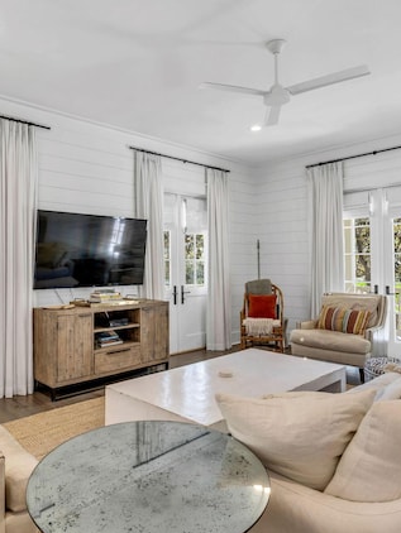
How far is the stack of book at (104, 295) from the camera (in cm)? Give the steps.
Edge pixels: (89, 295), (121, 294)
Real size ≈ 35.3 cm
Apparent size = sqrt((121 - 89)^2 + (295 - 294)^2) = 32 px
Focal length ≈ 400 px
Depth = focal length * real size / apparent size = 400 * 35.3 / 32 = 441.2 cm
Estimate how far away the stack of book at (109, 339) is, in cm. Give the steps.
Edge pixels: (95, 344), (122, 339)
Real size ≈ 30.0 cm
Apparent size = sqrt((122 - 95)^2 + (344 - 339)^2) = 27 px
Depth = focal length * real size / apparent size = 400 * 30.0 / 27 = 444.4 cm
